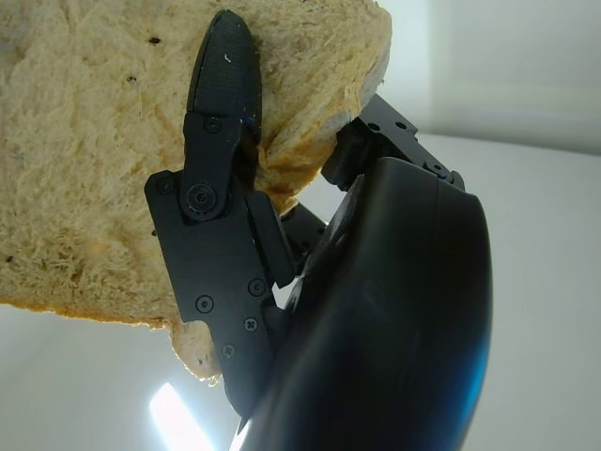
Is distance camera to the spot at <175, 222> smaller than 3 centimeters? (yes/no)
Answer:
No.
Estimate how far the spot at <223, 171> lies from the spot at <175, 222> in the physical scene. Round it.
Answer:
2 centimeters.
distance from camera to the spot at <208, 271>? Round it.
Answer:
8 centimeters.
